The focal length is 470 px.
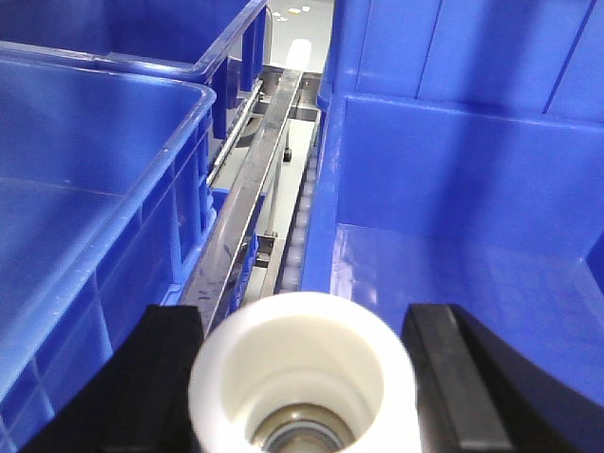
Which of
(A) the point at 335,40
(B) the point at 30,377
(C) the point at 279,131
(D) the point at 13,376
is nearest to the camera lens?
(D) the point at 13,376

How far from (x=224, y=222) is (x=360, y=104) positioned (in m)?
0.20

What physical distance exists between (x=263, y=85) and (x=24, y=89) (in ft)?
1.70

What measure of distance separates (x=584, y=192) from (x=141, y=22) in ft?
2.74

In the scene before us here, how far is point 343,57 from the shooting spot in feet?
1.65

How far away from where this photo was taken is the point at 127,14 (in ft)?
3.02

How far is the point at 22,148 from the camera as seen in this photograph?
57.4cm

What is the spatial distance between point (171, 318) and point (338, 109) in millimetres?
410

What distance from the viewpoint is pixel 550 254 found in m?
0.57

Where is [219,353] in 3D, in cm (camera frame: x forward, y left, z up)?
(10.0, 1.7, -2.7)

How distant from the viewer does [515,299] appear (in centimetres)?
52.1

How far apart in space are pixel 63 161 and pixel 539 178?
0.56 m

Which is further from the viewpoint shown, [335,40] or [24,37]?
[24,37]

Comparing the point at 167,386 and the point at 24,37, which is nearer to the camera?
the point at 167,386

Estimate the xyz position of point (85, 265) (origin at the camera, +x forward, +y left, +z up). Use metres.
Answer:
(0.280, 0.128, -0.023)

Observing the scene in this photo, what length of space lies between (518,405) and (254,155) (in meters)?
0.64

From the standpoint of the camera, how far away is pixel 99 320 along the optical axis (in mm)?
314

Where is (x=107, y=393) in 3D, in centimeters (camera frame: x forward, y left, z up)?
(8.6, 3.5, -3.0)

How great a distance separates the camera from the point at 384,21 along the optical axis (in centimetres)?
47.4

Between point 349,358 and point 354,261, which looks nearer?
point 349,358

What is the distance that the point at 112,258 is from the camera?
31.3 centimetres

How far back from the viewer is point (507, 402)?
0.265ft

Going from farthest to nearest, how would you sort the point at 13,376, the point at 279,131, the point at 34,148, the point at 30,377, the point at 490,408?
the point at 279,131 > the point at 34,148 > the point at 30,377 > the point at 13,376 > the point at 490,408
